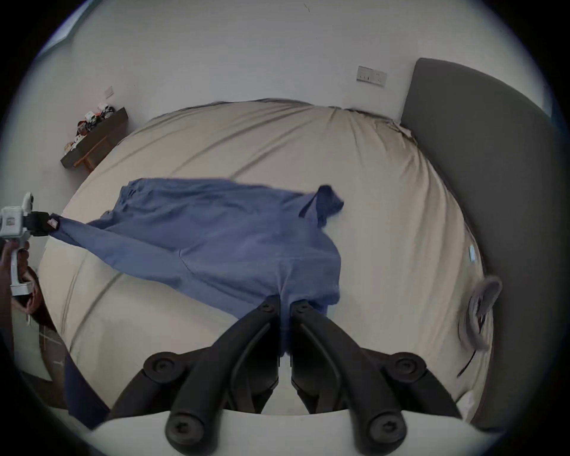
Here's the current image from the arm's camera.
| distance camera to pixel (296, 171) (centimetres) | 42.5 |
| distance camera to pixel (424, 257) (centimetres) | 28.2 |
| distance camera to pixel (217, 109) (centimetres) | 81.2 |
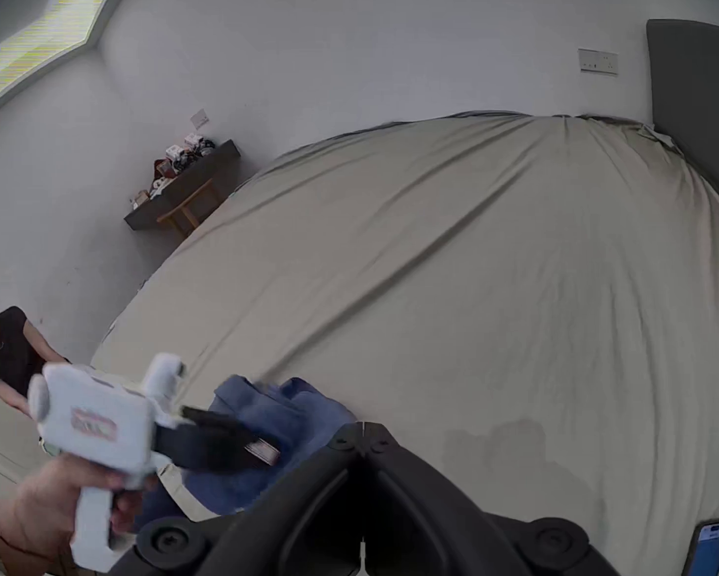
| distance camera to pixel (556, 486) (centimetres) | 17.2 |
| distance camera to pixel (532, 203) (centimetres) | 46.6 |
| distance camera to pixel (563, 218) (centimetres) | 41.0 |
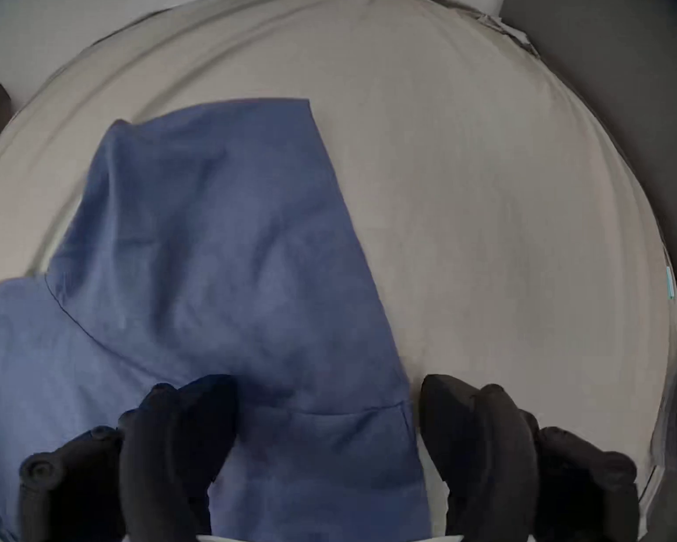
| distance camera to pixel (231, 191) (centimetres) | 11.1 |
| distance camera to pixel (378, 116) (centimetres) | 14.5 |
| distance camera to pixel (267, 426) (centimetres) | 8.6 |
